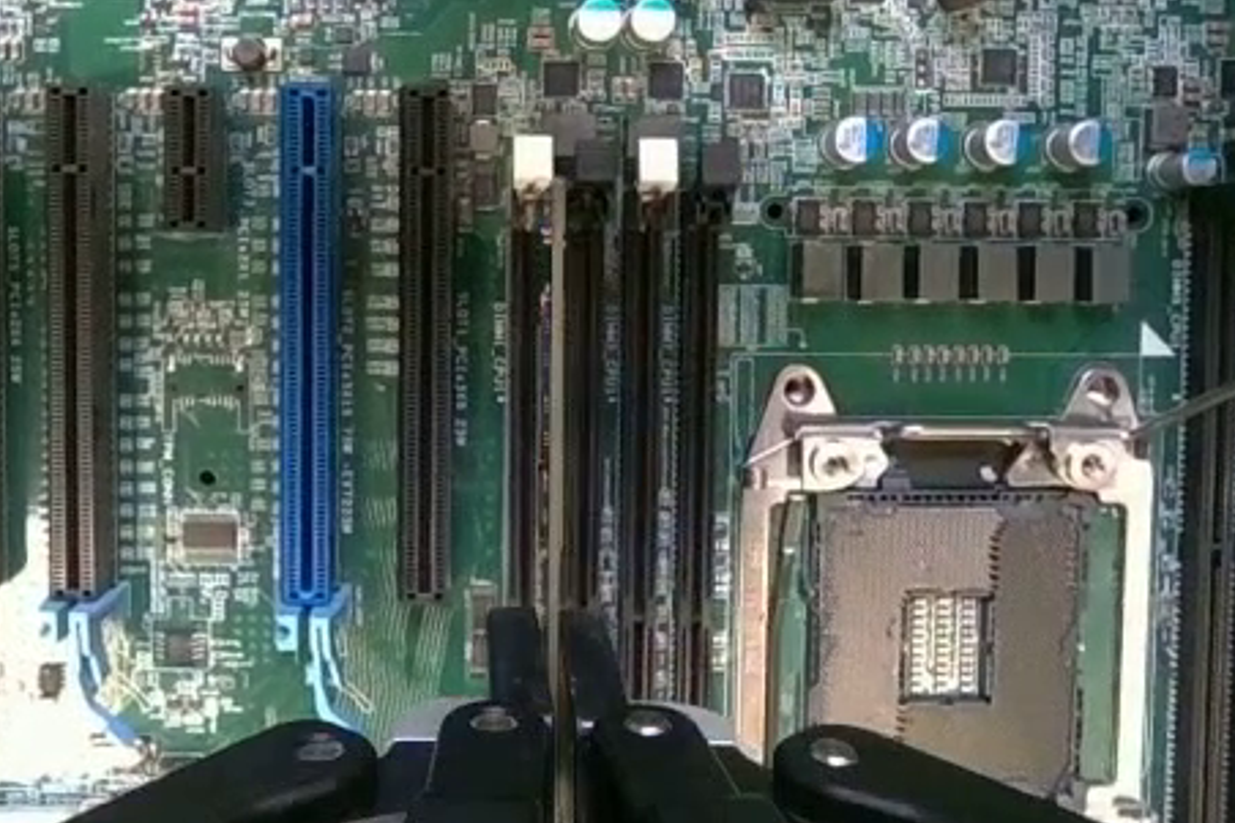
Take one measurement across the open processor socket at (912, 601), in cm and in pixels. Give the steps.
Actual size ≈ 7.6 cm
Opposite edges: (739, 601), (1148, 601)
Apparent size = 1148 - 739 = 409 px
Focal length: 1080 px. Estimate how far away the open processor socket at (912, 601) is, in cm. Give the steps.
Depth = focal length × actual size / apparent size = 1080 × 7.6 / 409 = 20.1 cm
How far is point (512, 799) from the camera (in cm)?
9.1
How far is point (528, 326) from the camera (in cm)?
19.4
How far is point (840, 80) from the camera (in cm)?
19.4
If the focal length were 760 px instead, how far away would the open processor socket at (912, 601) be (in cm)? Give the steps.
Depth = focal length × actual size / apparent size = 760 × 7.6 / 409 = 14.1 cm
